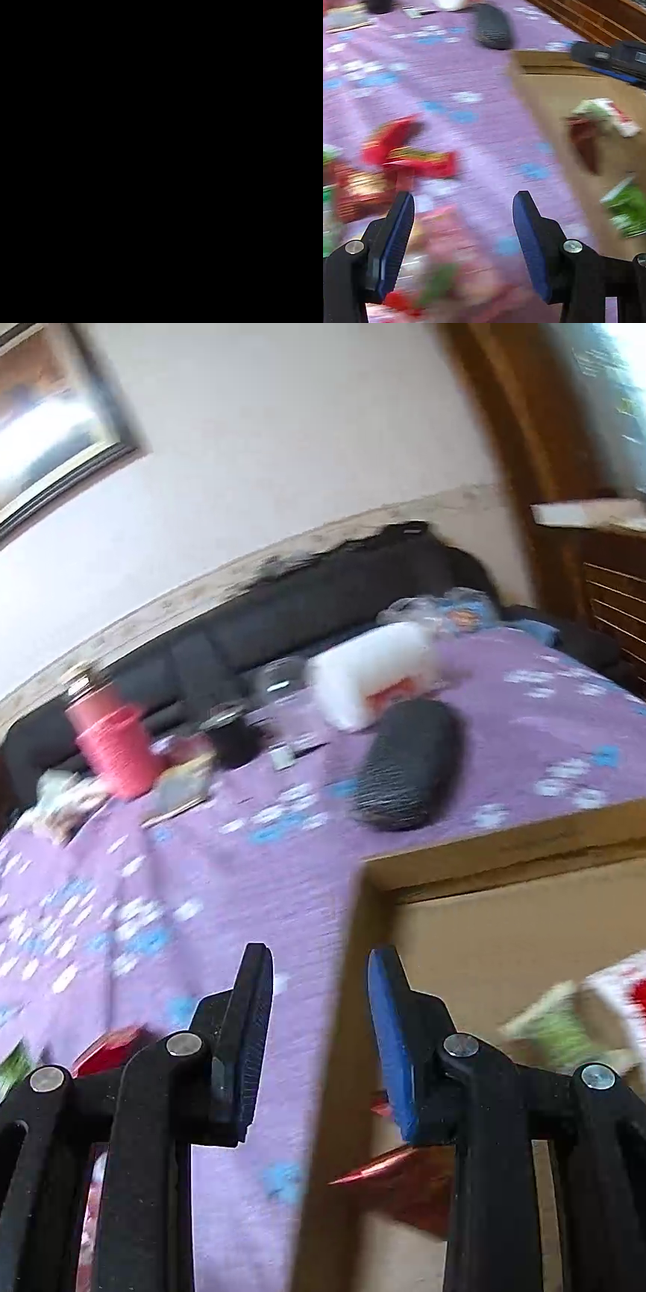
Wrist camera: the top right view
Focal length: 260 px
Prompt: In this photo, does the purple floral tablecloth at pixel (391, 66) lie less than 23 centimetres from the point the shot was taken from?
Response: no

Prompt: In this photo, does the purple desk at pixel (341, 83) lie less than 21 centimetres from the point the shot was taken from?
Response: no

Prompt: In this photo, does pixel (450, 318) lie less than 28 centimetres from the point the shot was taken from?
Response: yes

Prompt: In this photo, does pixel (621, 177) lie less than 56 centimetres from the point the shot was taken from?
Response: yes

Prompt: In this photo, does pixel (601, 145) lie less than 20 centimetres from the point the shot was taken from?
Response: no

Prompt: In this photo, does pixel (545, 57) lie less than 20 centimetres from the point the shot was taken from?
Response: no

